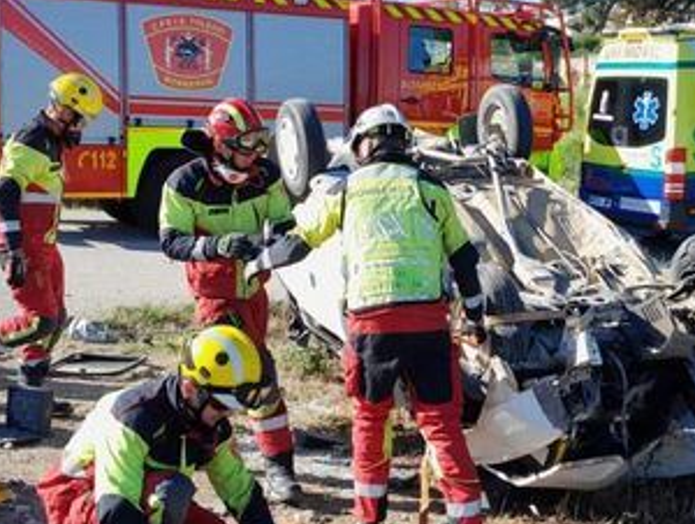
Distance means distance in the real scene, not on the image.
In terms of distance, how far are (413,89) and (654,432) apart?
31.1ft

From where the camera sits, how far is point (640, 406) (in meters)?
4.79

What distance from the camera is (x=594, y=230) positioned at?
5.62 m

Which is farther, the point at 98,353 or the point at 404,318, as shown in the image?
the point at 98,353

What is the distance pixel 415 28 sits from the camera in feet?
45.3

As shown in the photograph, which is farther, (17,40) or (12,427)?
(17,40)

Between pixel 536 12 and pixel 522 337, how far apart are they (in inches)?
409

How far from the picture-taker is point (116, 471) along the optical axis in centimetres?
355

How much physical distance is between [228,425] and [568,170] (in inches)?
624

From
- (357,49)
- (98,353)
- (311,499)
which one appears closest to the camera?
(311,499)

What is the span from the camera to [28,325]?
598 cm

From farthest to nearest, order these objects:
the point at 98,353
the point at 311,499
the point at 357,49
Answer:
the point at 357,49 → the point at 98,353 → the point at 311,499

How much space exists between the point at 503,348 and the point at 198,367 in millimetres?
1642

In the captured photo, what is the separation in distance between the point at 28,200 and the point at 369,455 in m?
2.47

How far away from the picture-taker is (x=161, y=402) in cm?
366

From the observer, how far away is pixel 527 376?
4570 mm

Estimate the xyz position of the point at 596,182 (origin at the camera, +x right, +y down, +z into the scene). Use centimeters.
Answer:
(251, -80, 1190)

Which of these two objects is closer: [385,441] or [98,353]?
[385,441]

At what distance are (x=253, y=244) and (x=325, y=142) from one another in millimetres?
1596

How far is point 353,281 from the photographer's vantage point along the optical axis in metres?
4.46

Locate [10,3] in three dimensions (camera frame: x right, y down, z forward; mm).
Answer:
(-3260, -2498, 11510)

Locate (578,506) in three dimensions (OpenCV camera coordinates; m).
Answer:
(0.99, 1.05, 5.05)

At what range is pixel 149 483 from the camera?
370cm
